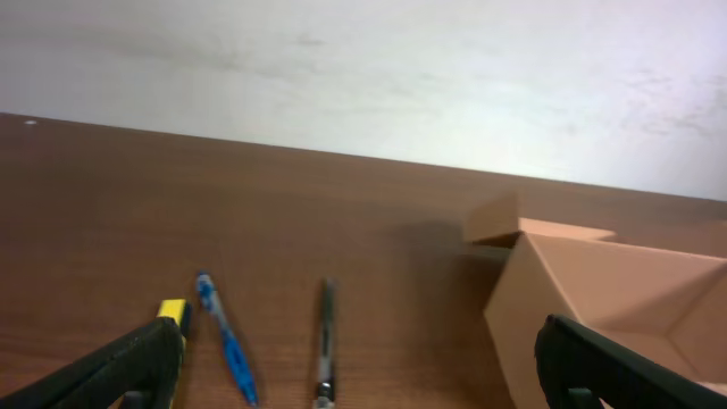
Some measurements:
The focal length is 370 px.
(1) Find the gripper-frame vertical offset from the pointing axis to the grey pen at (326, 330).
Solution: 159 millimetres down
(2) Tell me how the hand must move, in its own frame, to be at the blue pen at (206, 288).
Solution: 139 millimetres left, 135 millimetres down, 187 millimetres forward
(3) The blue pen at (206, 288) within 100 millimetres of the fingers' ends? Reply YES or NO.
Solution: NO
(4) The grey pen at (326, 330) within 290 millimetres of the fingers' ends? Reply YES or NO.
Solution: YES
